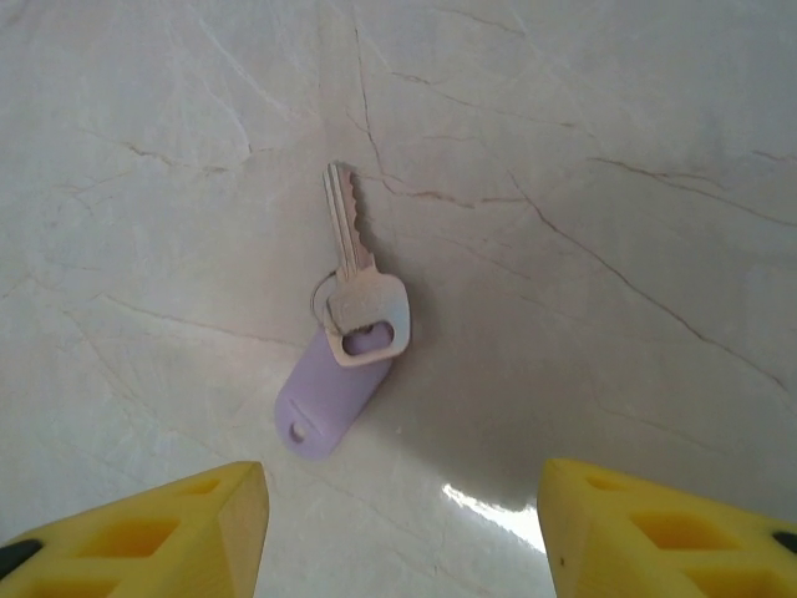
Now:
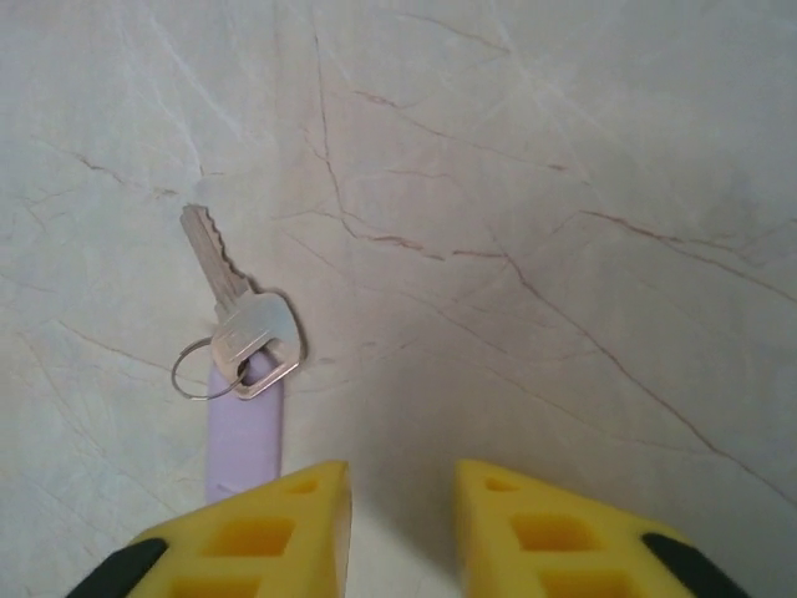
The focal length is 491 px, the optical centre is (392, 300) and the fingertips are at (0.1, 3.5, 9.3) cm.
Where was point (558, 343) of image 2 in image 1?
[573, 266]
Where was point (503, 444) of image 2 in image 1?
[530, 353]
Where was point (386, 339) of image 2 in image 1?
[426, 279]
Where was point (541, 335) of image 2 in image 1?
[558, 261]
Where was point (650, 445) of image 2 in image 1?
[652, 341]
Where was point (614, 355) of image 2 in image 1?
[619, 271]
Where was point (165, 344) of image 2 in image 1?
[216, 306]
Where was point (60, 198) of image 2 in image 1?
[108, 184]
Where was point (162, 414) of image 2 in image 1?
[213, 369]
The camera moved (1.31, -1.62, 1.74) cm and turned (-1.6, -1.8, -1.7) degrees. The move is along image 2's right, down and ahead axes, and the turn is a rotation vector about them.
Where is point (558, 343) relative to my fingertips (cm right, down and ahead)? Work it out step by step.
In image 1: (573, 266)
Lens distortion: small
Without the rotation = (573, 266) rotated by (1.6, 1.8, 1.7) degrees = (592, 257)
Shift in y = 257 - 343 = -86 px
Pixels from centre = 257 - 300 = -43 px
Depth = (focal length × move down - pixels from centre × move ahead) / shift = (491 × (-1.62) - (-43) × 1.74) / (-86) = (-795.42 - (-74.82)) / (-86) = -720.6 / (-86) = 8.4 cm
Right of the camera = (x - centre x) × depth / focal length = (558 - 392) × 8.4 / 491 = 2.8 cm
Down from the camera = (y - centre y) × depth / focal length = (343 - 300) × 8.4 / 491 = 0.7 cm
From the fingertips = (right, down, depth) - fingertips = (2.8, 0.7, 8.4) - (0.1, 3.5, 9.3) = (2.7, -2.8, -0.9) cm
Between the fingers? no
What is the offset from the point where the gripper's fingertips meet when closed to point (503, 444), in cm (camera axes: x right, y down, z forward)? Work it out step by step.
In image 1: (530, 353)
Lens distortion: small
Without the rotation = (530, 353) rotated by (1.6, 1.8, 1.7) degrees = (545, 344)
Shift in y = 344 - 444 = -100 px
Pixels from centre = 344 - 300 = 44 px
Depth = (focal length × move down - pixels from centre × move ahead) / shift = (491 × (-1.62) - 44 × 1.74) / (-100) = (-795.42 - 76.56) / (-100) = -871.98 / (-100) = 8.7 cm
Right of the camera = (x - centre x) × depth / focal length = (503 - 392) × 8.7 / 491 = 2.0 cm
Down from the camera = (y - centre y) × depth / focal length = (444 - 300) × 8.7 / 491 = 2.6 cm
From the fingertips = (right, down, depth) - fingertips = (2.0, 2.6, 8.7) - (0.1, 3.5, 9.3) = (1.9, -0.9, -0.6) cm
Between the fingers? maybe
